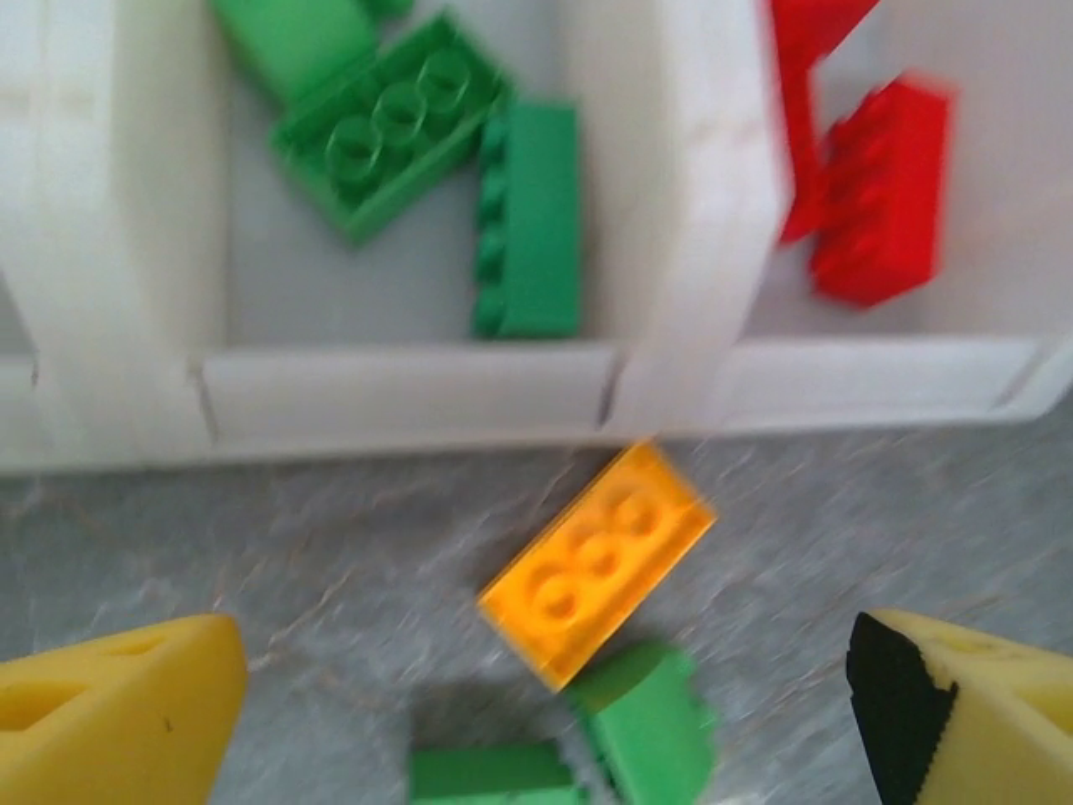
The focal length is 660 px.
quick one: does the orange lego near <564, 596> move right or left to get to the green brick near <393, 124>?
Left.
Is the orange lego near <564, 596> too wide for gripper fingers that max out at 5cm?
No.
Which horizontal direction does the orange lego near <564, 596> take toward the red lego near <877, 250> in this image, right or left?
Right.
